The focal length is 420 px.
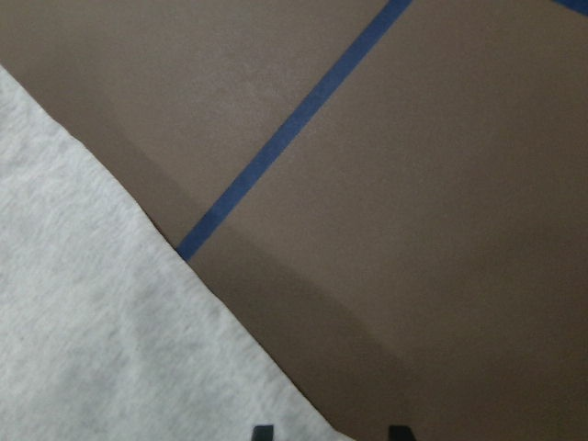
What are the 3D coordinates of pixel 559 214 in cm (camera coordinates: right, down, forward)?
(10.9, -0.2, 17.4)

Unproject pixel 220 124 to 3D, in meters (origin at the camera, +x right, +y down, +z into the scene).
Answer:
(-0.039, -0.050, 0.224)

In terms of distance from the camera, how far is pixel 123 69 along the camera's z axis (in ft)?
0.820

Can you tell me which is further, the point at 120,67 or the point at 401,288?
the point at 120,67

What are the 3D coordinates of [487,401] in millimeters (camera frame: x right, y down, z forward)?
(74, 71, 164)

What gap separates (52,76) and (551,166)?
27.9 centimetres

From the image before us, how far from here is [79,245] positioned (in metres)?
0.218

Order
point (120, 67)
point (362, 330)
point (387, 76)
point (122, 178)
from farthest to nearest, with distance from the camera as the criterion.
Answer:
point (120, 67)
point (122, 178)
point (387, 76)
point (362, 330)

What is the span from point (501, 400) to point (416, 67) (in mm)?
151

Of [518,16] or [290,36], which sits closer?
[518,16]

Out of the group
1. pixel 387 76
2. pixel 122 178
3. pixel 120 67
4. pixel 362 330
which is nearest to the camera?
pixel 362 330

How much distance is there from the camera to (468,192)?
0.186 m

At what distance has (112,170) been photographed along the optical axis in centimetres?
23.2

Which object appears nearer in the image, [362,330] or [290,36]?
[362,330]

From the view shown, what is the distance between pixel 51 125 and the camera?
0.235 metres

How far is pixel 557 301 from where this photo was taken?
0.167 m

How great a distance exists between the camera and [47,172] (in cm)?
23.2

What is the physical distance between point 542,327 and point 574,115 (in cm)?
9.2

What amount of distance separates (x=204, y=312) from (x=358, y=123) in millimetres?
114

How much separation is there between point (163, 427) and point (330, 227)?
115 millimetres

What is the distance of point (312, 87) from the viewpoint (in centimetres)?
21.7

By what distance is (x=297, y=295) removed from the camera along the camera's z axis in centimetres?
19.1

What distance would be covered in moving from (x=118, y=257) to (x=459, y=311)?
15.8 centimetres
